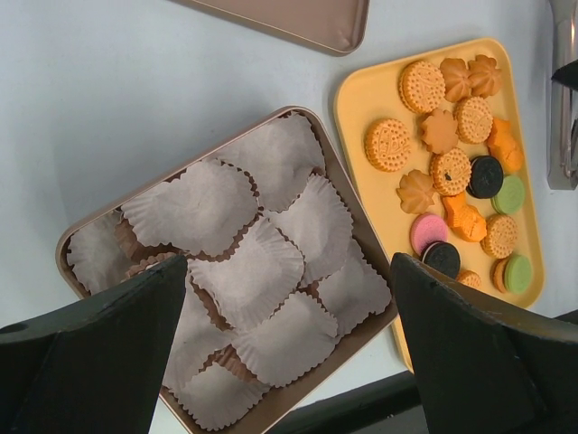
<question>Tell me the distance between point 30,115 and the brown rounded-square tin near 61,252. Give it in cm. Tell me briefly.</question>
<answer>9.7 cm</answer>
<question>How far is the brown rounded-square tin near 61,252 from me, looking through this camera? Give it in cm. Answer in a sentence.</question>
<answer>The depth is 19.3 cm.</answer>
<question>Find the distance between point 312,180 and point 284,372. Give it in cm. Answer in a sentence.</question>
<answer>The distance is about 15.3 cm.</answer>
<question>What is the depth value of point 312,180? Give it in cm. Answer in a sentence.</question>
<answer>Its depth is about 28.1 cm.</answer>
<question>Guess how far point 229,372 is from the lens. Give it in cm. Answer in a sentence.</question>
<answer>The camera is 26.9 cm from point 229,372.</answer>
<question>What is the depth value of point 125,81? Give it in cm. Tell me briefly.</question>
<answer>Estimated at 24.2 cm.</answer>
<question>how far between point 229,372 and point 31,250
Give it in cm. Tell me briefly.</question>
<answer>Roughly 16.1 cm.</answer>
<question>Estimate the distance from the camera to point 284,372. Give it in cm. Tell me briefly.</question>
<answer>Estimated at 27.7 cm.</answer>
